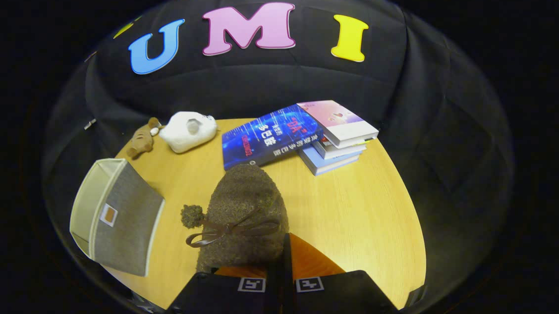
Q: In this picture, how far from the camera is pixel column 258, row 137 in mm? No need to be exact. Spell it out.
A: four hundred twenty-eight millimetres
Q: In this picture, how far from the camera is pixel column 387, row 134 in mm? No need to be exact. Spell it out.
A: seven hundred sixty-six millimetres
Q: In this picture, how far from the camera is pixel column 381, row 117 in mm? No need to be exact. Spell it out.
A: seven hundred forty-eight millimetres
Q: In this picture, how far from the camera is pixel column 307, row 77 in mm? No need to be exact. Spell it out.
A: five hundred ninety-eight millimetres
